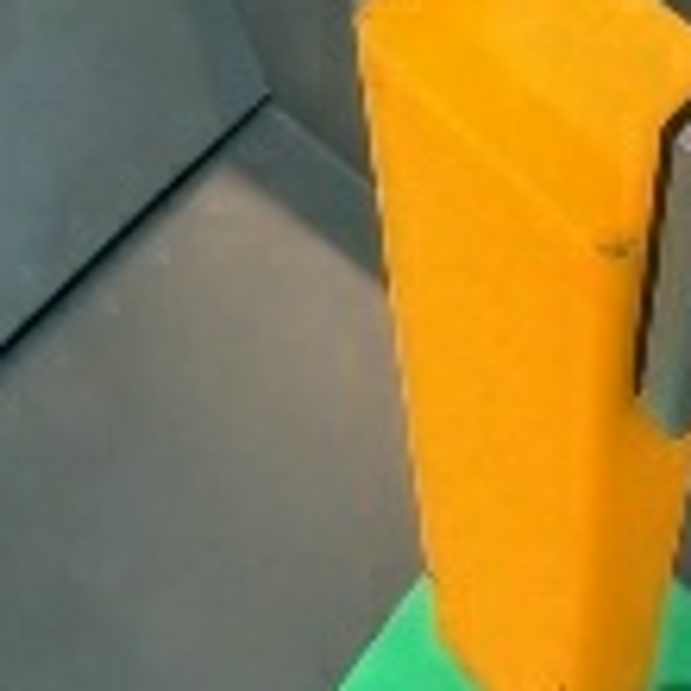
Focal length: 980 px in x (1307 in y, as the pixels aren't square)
- pixel (279,380) distance from lens: 475 mm
- pixel (135,618) distance from lens: 427 mm
- pixel (474,97) distance from lens: 130 mm
